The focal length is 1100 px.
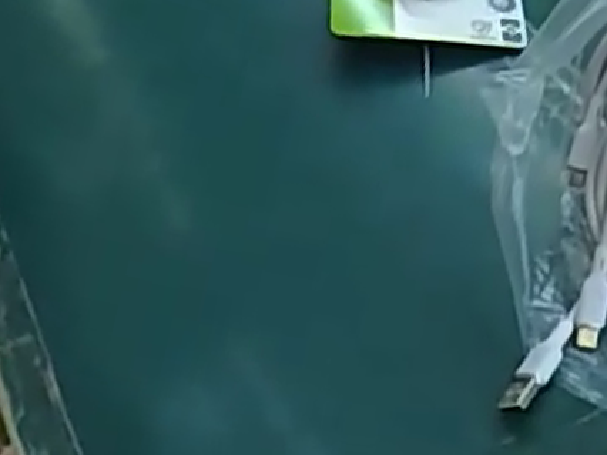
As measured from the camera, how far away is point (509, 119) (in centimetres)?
43.5

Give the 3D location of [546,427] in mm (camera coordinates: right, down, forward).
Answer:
(90, 74, 407)

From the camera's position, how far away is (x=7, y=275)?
487 millimetres

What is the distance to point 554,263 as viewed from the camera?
0.459 meters

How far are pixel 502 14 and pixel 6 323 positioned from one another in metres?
0.286

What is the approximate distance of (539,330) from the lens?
0.440 meters

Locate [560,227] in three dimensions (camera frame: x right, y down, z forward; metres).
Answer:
(0.109, 0.000, 0.464)

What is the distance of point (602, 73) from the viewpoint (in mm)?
455

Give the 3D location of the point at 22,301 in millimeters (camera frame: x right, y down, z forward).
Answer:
(-121, 32, 482)

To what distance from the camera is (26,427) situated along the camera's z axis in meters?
0.438

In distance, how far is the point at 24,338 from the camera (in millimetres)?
466

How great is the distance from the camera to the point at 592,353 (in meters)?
0.427

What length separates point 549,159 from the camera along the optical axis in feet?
1.555
